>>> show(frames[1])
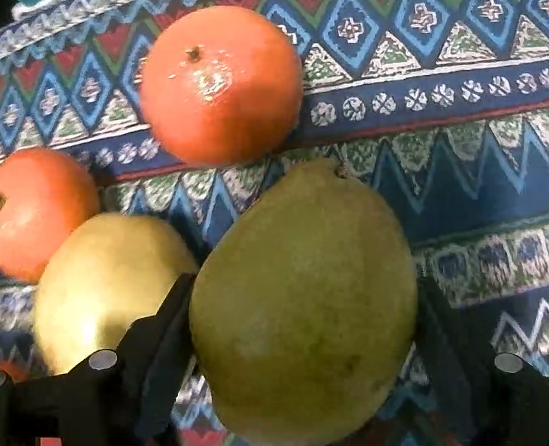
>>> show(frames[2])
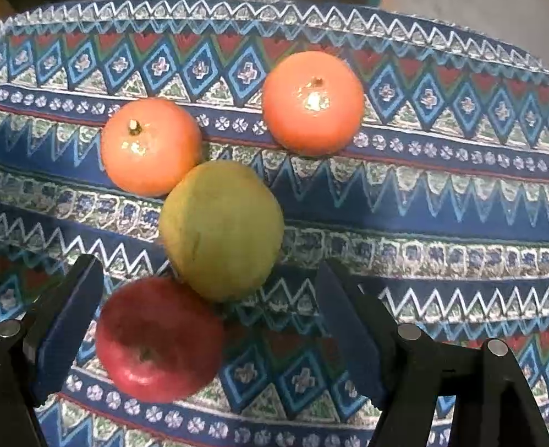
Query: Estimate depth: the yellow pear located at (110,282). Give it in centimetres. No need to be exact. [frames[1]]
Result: The depth of the yellow pear located at (110,282) is 12 cm.
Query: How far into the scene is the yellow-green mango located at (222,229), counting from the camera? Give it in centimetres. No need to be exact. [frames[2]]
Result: From the lens, the yellow-green mango located at (222,229) is about 16 cm away.
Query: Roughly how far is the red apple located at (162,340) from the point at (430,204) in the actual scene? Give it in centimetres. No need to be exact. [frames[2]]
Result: The distance from the red apple located at (162,340) to the point at (430,204) is 19 cm.
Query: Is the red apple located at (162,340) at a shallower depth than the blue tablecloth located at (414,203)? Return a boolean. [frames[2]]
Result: true
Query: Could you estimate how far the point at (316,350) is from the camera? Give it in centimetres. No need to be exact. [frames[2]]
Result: The range from the camera to the point at (316,350) is 21 cm.
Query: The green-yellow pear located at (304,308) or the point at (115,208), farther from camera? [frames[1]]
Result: Ranking the green-yellow pear located at (304,308) and the point at (115,208) by depth, the farther comes out as the point at (115,208).
